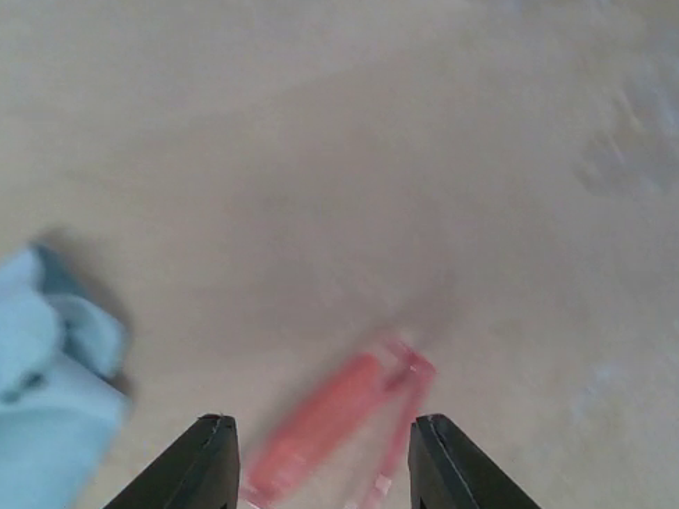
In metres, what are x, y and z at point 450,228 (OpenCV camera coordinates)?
(0.038, -0.009, 0.188)

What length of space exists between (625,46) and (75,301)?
0.681 ft

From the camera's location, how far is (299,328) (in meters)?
0.185

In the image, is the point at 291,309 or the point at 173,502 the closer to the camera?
the point at 173,502

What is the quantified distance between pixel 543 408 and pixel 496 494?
0.408 ft

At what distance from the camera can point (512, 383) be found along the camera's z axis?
180 millimetres

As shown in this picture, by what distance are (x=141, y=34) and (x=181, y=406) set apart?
13.8cm

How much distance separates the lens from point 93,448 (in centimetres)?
18.0

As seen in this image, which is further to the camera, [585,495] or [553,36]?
[553,36]

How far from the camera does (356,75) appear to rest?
0.645 feet

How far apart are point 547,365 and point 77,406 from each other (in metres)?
0.156

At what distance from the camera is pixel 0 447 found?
0.178m

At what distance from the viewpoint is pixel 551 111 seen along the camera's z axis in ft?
0.628

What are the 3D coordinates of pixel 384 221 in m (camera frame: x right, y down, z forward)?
(0.015, -0.011, 0.189)

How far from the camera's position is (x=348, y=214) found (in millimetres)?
190

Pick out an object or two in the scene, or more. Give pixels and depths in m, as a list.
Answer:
- cloth (9, 402): 0.175 m

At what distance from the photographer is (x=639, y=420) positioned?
177 millimetres
